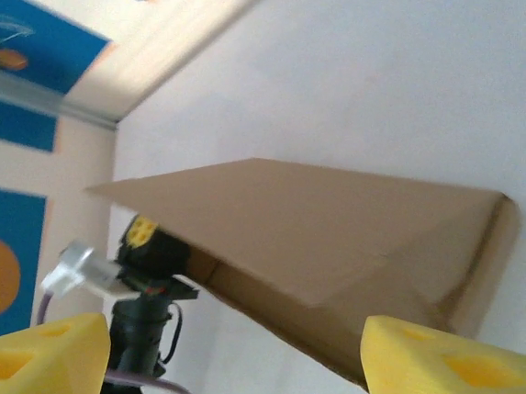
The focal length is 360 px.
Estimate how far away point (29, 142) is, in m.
0.82
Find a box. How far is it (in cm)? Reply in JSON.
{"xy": [305, 220], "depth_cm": 21.3}
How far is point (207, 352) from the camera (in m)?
0.51
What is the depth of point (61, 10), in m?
0.63
